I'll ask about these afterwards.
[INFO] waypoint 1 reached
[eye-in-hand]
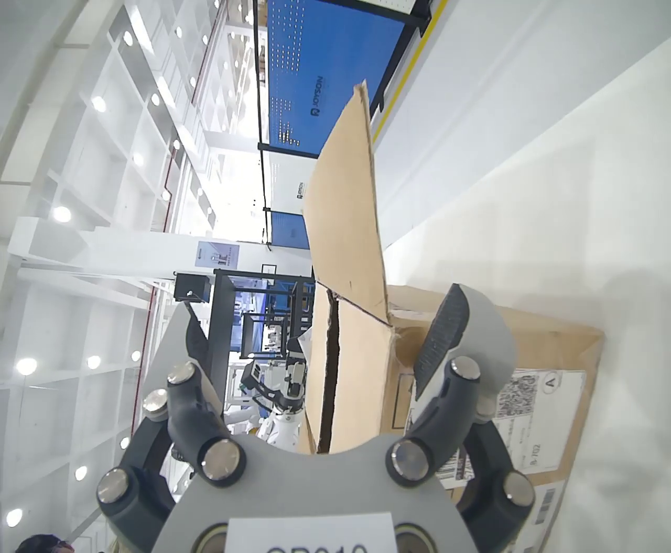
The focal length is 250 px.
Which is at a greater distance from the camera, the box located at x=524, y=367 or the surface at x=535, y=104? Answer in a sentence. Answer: Looking at the box located at x=524, y=367 and the surface at x=535, y=104, the one further back is the surface at x=535, y=104.
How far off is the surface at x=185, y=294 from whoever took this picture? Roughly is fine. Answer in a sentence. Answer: The estimated depth of the surface at x=185, y=294 from the camera is 3900 mm.
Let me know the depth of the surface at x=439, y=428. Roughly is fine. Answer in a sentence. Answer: Along the camera's viewing axis, the surface at x=439, y=428 is 67 mm out.
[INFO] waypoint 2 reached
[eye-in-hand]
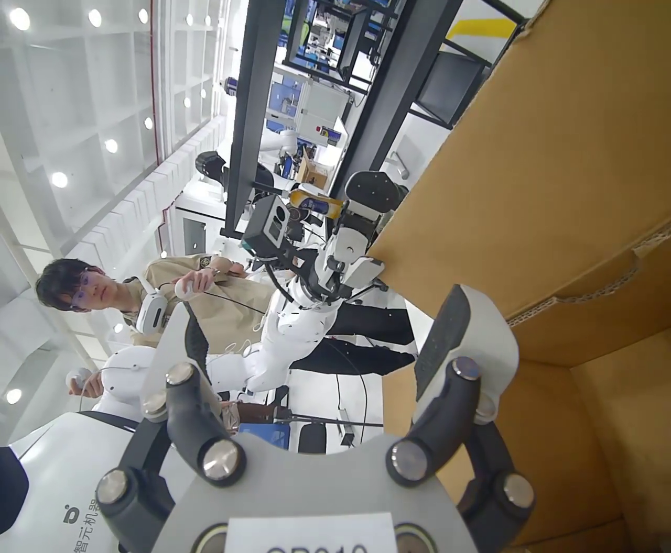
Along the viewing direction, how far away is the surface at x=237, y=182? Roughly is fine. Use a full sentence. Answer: The camera's distance to the surface at x=237, y=182 comes out to 613 mm.
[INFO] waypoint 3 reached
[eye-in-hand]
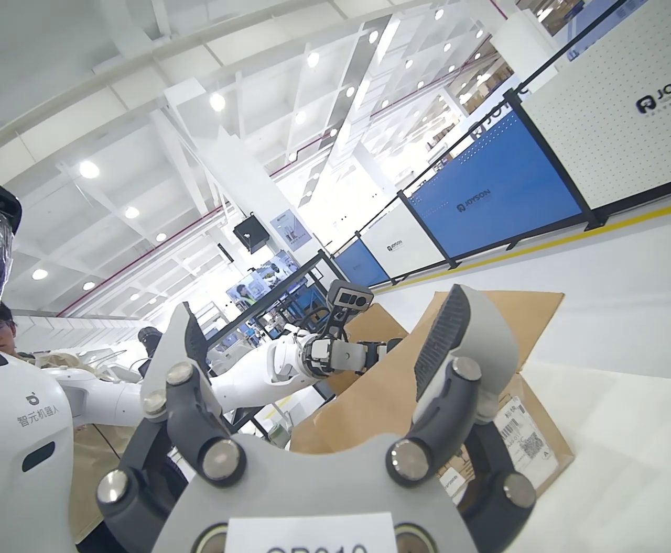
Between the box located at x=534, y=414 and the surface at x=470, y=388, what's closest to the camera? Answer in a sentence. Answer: Of the box located at x=534, y=414 and the surface at x=470, y=388, the one in front from the camera's view is the surface at x=470, y=388.
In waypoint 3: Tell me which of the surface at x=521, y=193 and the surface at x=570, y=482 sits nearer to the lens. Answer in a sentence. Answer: From the camera's viewpoint, the closer of the surface at x=521, y=193 and the surface at x=570, y=482 is the surface at x=570, y=482.
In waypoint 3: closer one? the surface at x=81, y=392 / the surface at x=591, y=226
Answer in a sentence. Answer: Comparing the surface at x=81, y=392 and the surface at x=591, y=226, the smaller distance from the camera belongs to the surface at x=81, y=392.
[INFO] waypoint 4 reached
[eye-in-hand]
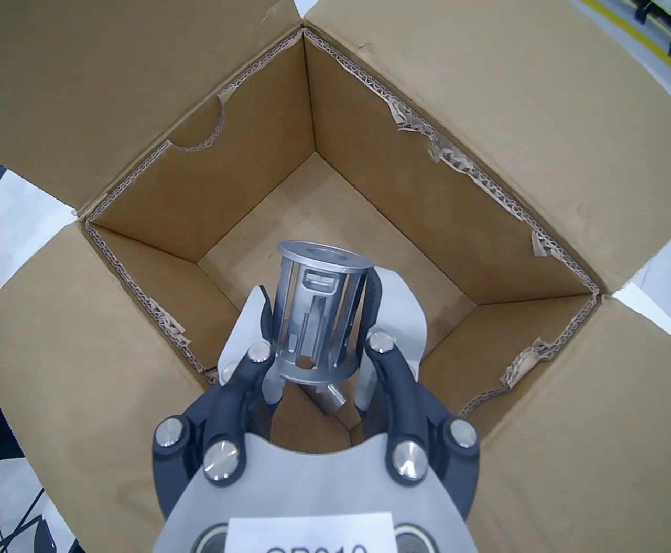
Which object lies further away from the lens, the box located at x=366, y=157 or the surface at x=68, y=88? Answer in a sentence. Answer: Of the box located at x=366, y=157 and the surface at x=68, y=88, the camera is farther from the box located at x=366, y=157.
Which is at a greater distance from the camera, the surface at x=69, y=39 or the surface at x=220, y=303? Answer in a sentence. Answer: Seen from the camera, of the surface at x=69, y=39 and the surface at x=220, y=303 the further one is the surface at x=220, y=303.
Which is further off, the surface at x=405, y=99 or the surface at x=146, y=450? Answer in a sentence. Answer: When the surface at x=405, y=99 and the surface at x=146, y=450 are compared by camera distance, the farther is the surface at x=405, y=99.
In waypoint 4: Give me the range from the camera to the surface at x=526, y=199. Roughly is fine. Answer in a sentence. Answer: Relative to the camera, the surface at x=526, y=199 sits at a depth of 161 mm.
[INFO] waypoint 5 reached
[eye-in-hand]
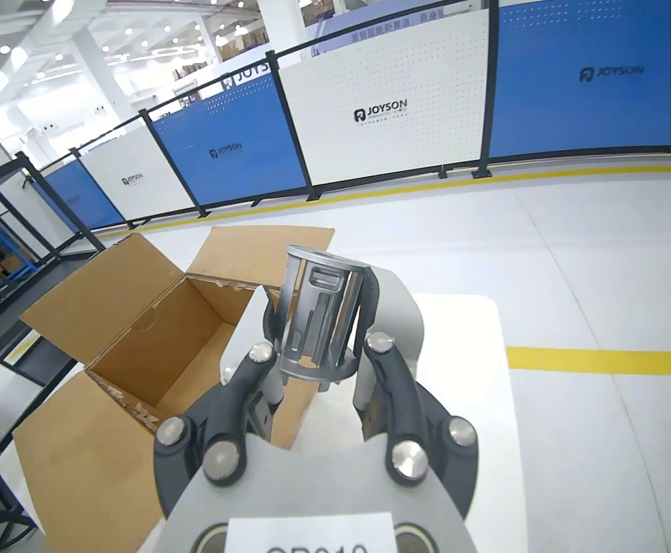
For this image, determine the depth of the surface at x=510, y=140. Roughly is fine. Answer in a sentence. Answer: The distance between the lens and the surface at x=510, y=140 is 1823 mm.
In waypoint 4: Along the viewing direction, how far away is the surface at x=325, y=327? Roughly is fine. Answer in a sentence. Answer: The surface at x=325, y=327 has a depth from the camera of 105 mm.
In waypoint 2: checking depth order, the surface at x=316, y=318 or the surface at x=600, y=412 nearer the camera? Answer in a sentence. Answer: Weighing the surface at x=316, y=318 against the surface at x=600, y=412 for camera distance, the nearer is the surface at x=600, y=412.
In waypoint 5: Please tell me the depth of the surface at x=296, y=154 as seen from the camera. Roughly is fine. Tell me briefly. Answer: The depth of the surface at x=296, y=154 is 2351 mm.
